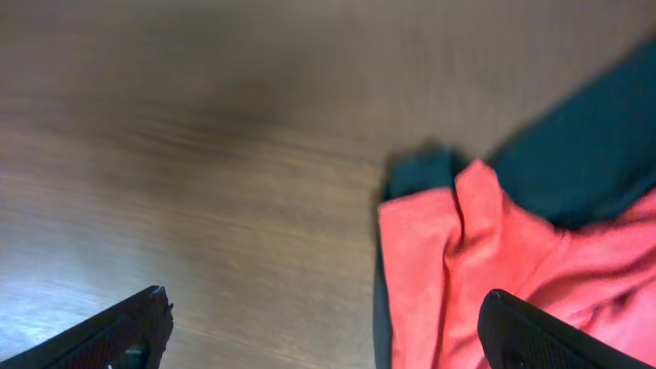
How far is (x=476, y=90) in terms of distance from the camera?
32.9 centimetres

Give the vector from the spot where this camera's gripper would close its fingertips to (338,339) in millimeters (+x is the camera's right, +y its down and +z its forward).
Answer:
(12, 105, 201)

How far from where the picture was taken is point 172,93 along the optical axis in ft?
1.213

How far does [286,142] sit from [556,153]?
0.838ft

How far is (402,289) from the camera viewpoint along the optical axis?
275 mm

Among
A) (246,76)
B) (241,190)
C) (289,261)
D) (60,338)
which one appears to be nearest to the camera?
(60,338)

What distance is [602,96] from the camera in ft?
1.021

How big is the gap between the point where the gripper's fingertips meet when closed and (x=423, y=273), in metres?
0.206

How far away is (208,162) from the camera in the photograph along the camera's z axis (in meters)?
0.347

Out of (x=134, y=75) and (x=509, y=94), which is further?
(x=134, y=75)

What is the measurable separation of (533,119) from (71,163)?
1.596 ft

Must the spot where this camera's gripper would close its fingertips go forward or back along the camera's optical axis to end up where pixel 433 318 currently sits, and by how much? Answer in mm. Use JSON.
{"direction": "forward", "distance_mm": 177}

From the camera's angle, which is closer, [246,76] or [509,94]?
[509,94]

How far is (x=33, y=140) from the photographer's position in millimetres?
379

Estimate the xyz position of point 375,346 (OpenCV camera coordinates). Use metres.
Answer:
(0.044, 0.144, 0.290)

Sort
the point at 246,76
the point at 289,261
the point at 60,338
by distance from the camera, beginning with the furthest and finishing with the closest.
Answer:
the point at 246,76 > the point at 289,261 > the point at 60,338

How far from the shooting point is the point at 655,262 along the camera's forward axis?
0.261 metres

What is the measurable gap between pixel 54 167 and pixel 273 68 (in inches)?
10.56

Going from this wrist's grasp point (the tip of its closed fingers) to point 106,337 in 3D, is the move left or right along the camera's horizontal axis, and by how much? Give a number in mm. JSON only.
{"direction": "left", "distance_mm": 45}

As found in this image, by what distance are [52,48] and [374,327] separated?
0.492 meters

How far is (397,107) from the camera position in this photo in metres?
0.335

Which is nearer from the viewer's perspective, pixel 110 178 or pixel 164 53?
pixel 110 178

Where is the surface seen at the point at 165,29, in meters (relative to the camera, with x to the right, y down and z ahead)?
(-0.189, -0.183, 0.391)

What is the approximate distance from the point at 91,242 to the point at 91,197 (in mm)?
48

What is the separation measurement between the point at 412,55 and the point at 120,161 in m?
0.333

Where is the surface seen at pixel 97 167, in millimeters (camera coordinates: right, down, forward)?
(-249, -17, 361)

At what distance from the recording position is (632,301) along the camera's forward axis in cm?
25.3
